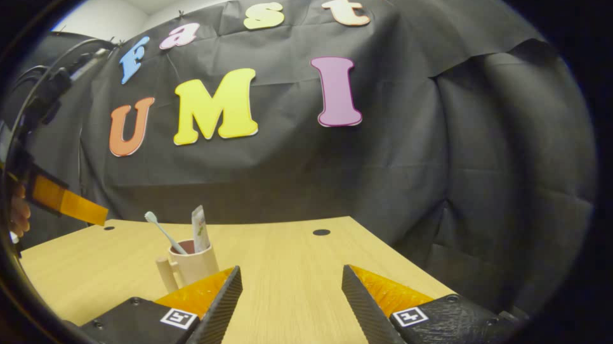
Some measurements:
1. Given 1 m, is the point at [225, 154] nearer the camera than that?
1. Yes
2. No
1
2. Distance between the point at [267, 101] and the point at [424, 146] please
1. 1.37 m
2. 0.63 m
2
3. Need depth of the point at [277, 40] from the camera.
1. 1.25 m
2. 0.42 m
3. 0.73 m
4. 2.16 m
3
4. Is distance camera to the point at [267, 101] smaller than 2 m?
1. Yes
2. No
1
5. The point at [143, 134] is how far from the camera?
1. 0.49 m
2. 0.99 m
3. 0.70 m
3
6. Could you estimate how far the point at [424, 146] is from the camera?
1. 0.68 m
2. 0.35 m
1
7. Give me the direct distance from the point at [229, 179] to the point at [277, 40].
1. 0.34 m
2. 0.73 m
2
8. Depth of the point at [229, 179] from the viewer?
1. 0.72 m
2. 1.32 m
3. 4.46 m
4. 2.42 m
1
